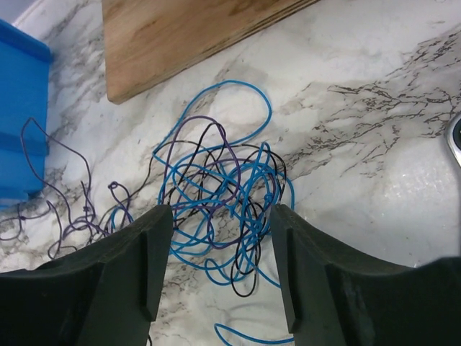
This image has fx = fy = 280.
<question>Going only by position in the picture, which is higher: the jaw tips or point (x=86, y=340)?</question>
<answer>The jaw tips</answer>
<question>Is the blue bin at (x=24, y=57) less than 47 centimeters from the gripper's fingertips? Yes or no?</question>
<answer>Yes</answer>
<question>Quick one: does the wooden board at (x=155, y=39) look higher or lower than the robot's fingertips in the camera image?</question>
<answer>Higher</answer>
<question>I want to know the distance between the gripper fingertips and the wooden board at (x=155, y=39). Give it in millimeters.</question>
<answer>207 millimeters</answer>
